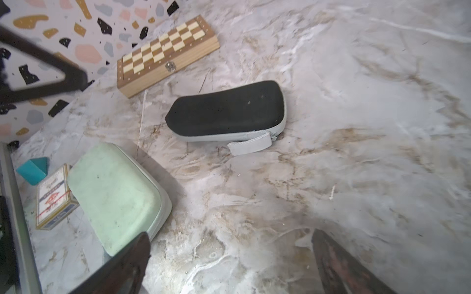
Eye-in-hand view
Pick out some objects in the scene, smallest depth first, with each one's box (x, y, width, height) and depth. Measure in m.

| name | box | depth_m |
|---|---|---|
| mint green zipper case | [68, 143, 104, 113] | 0.204 |
| black and gray case | [165, 81, 122, 74] | 0.211 |
| playing card box | [36, 164, 43, 66] | 0.264 |

